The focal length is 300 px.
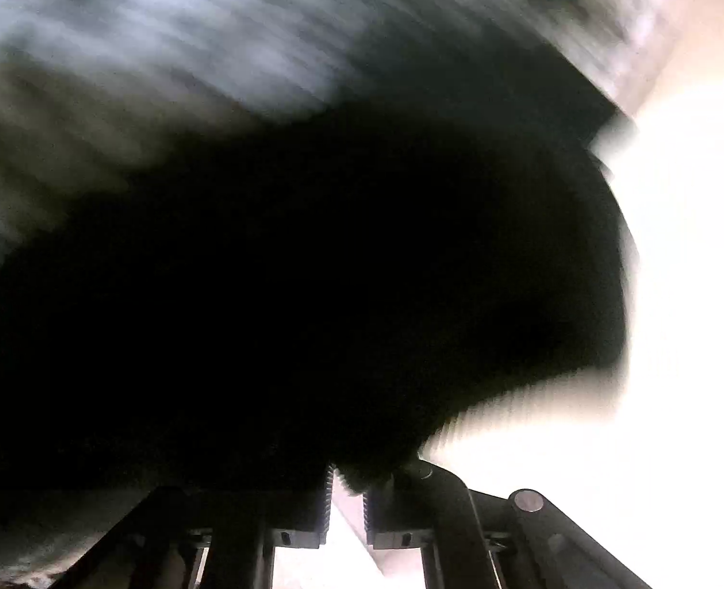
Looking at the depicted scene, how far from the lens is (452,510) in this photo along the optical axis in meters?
0.066

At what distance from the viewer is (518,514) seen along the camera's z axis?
5.8 centimetres

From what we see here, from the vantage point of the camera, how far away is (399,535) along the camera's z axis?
2.46 inches

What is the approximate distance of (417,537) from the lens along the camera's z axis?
0.063 m

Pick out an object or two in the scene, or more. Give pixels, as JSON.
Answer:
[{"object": "black garment", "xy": [306, 290]}]

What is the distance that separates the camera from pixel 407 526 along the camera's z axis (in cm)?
6.3
